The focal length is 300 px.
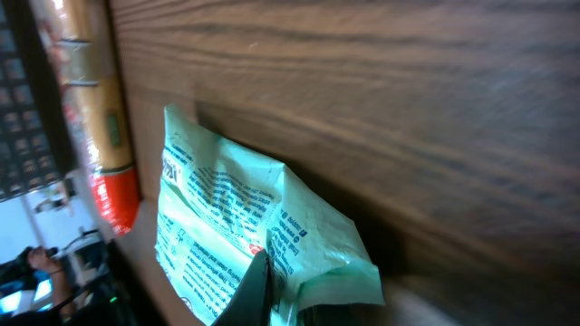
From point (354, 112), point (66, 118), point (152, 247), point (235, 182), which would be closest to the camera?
point (354, 112)

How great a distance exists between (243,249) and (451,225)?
0.07 meters

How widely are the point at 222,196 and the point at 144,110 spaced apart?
0.14 metres

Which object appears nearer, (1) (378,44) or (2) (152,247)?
(1) (378,44)

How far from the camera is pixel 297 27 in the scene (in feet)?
0.30

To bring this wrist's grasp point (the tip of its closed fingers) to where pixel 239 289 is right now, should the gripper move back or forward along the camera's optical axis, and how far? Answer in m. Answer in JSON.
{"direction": "back", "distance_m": 0.026}

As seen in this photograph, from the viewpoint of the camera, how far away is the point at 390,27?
0.07m

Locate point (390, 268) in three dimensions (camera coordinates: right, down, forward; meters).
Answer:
(0.031, 0.033, 0.089)

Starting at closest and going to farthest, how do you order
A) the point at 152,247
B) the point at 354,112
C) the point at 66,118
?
1. the point at 354,112
2. the point at 152,247
3. the point at 66,118

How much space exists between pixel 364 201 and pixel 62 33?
23.2cm

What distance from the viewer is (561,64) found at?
0.166 feet

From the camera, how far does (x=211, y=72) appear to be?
13.3 cm

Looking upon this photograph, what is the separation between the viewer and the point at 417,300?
0.09 meters

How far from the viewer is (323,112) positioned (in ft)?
0.30

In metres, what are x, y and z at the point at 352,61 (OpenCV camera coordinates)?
(0.018, -0.028, 0.080)

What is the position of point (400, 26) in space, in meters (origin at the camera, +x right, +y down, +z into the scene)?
(0.027, -0.032, 0.069)

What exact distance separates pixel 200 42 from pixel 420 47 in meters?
0.10

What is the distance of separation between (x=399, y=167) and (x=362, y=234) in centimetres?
2.8

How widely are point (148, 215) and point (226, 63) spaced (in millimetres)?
211

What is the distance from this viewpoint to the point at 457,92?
6.4 centimetres

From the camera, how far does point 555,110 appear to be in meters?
0.05

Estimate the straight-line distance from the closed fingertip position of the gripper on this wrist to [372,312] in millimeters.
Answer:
34

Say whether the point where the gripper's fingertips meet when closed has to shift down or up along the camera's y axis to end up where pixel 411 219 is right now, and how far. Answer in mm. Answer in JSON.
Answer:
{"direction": "up", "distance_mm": 19}

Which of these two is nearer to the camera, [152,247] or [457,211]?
[457,211]

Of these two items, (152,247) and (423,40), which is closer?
(423,40)

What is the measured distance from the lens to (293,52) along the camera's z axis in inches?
3.73

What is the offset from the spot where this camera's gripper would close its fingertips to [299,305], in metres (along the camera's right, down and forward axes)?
(0.003, 0.000, -0.024)
